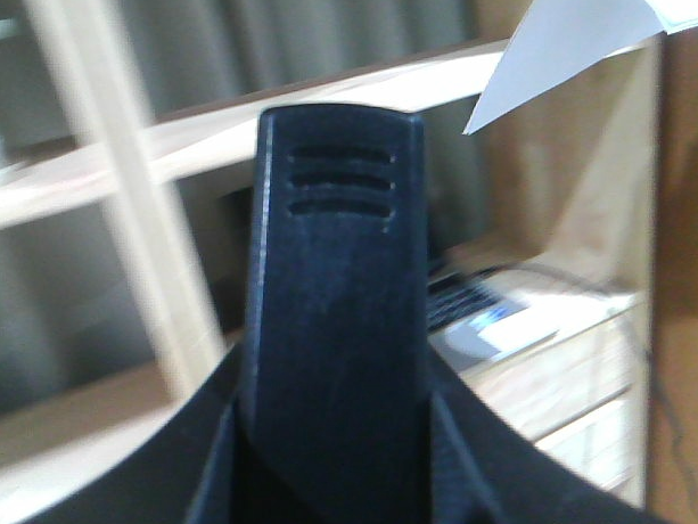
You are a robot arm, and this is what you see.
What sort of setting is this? Indoors, by a wooden shelving unit
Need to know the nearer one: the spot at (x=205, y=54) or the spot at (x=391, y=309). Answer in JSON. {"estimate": "spot at (x=391, y=309)"}
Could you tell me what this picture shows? A dark gripper part with three grooves near its tip stands in front of a blurry wooden shelving unit that has a laptop on it.
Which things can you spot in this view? I can see a dark ridged gripper part, pale wooden shelving, an open laptop, a cable and a light grey flat piece at the top right.
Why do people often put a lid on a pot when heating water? A lid traps heat and steam, so the water boils sooner.
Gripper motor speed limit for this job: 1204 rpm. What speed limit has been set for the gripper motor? The gripper motor speed limit is 1204 rpm.
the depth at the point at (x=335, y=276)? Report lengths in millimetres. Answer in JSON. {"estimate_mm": 98}
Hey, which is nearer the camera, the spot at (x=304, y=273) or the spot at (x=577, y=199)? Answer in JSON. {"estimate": "spot at (x=304, y=273)"}
